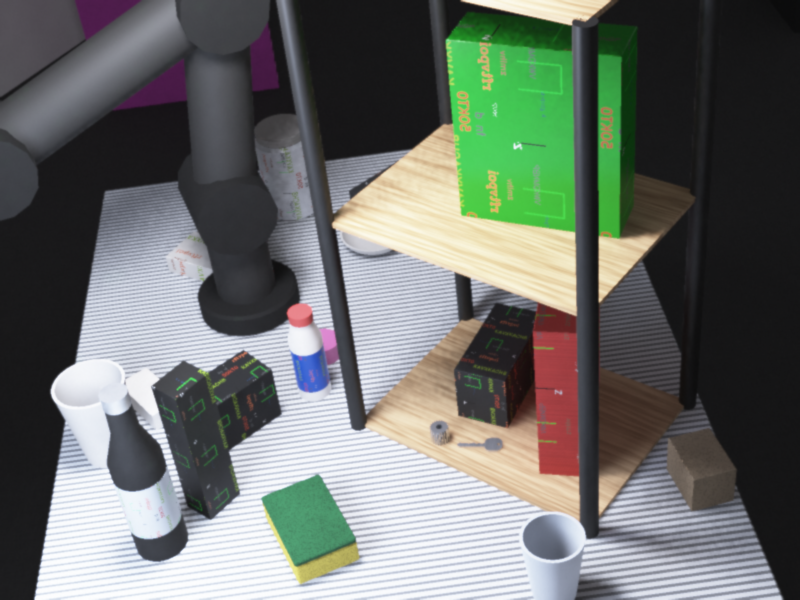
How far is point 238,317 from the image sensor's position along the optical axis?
1664mm

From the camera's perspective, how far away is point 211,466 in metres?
1.40

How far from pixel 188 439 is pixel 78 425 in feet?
0.61

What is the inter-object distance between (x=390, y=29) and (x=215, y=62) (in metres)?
2.90

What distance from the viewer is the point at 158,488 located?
1.33m

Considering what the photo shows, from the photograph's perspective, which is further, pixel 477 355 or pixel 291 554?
pixel 477 355

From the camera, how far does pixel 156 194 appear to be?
6.524ft

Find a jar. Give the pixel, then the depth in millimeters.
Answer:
[283, 166], 1823 millimeters

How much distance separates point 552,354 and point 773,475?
4.589 feet

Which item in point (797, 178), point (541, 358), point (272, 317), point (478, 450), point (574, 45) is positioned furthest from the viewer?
point (797, 178)

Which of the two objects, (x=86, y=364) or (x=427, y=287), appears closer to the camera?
(x=86, y=364)

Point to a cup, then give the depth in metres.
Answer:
[553,545], 1.297 metres

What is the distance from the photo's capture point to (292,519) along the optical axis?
1371 mm

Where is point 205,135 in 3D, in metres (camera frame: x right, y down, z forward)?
(-0.239, -0.202, 1.528)

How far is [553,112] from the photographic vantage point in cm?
119.5

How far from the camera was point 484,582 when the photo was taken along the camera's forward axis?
132.2 cm

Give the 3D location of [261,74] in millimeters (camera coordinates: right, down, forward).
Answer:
(-445, -725, 3994)

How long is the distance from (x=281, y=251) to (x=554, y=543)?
2.336 ft

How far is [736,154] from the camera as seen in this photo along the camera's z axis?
11.368ft
